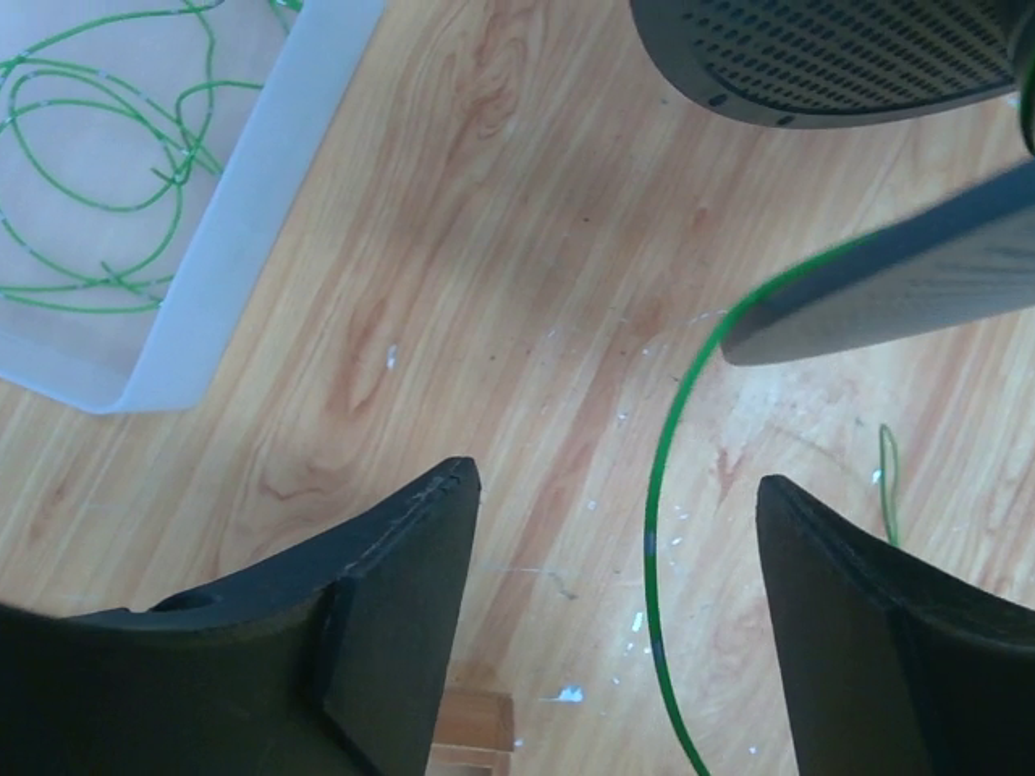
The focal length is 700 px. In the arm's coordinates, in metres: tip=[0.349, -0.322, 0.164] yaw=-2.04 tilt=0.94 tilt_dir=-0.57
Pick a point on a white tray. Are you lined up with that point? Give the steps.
White tray: pixel (160, 367)
Where the gripper would land if lowered straight down: (572, 460)
Error right in the image ~ -0.143 m
Error up in the image ~ 0.031 m
Image right, in the arm's axes = (cos(yaw), sin(yaw)) = (cos(-2.04), sin(-2.04)) = (-0.452, -0.892)
Image up, in the arm's axes = (-sin(yaw), cos(yaw)) = (0.892, -0.452)
Move = error right * image right + error up * image up = -0.143 * (-0.452, -0.892) + 0.031 * (0.892, -0.452) = (0.092, 0.114) m
Goal = tip + move = (0.349, -0.322) + (0.092, 0.114) = (0.441, -0.208) m
Length of the move = sqrt(0.092**2 + 0.114**2) = 0.146 m
Lined up (within 0.02 m)? 0.146 >= 0.02, so no
